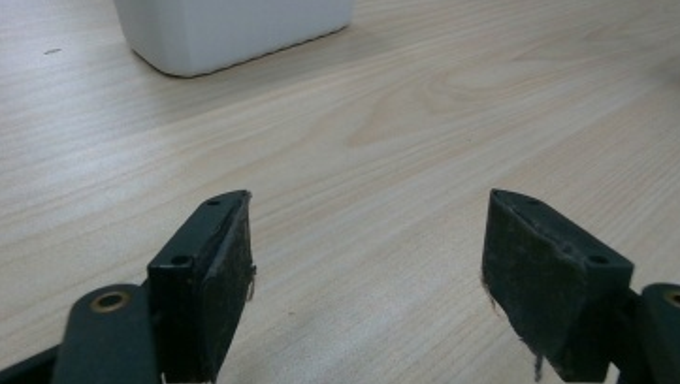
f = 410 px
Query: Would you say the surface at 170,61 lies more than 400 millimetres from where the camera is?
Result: No
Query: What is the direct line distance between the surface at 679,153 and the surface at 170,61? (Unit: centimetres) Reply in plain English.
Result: Measured in 3D, the distance from the surface at 679,153 to the surface at 170,61 is 27.4 centimetres.
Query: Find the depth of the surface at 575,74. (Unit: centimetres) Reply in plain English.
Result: In this image, the depth of the surface at 575,74 is roughly 27.5 centimetres.
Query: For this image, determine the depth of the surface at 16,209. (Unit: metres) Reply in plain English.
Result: The surface at 16,209 sits 0.146 metres from the camera.
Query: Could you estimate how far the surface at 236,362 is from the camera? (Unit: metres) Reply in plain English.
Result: The estimated depth of the surface at 236,362 from the camera is 0.118 metres.
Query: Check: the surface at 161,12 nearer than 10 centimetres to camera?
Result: No
